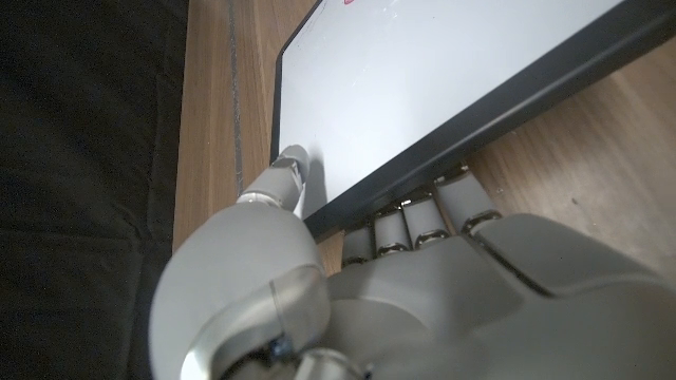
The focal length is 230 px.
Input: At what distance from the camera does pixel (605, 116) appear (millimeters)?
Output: 118 millimetres.
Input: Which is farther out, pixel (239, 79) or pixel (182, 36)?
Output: Pixel (182, 36).
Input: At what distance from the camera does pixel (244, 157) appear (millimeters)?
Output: 350 millimetres.
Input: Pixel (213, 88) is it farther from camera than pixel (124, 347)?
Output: Yep.
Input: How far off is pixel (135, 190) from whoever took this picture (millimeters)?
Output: 471 millimetres.
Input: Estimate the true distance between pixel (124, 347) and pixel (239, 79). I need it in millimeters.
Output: 453 millimetres.
